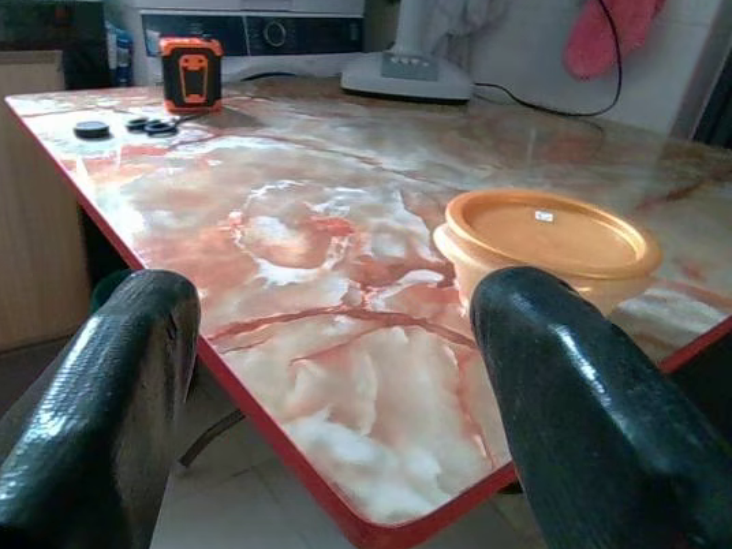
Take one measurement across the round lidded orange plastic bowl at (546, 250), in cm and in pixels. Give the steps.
Physical span ~ 12.5 cm
Opposite edges: (440, 250), (660, 252)
Span in pixels = sqrt((660 - 440)**2 + (252 - 250)**2) = 220 px
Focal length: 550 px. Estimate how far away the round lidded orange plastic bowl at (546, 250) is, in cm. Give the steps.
Distance = focal length * physical span / span in pixels = 550 * 12.5 / 220 = 31.2 cm
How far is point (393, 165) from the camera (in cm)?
60.2
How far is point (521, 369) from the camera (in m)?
0.084
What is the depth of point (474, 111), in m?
0.888
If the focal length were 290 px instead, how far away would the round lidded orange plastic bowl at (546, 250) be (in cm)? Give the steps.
Distance = focal length * physical span / span in pixels = 290 * 12.5 / 220 = 16.5 cm
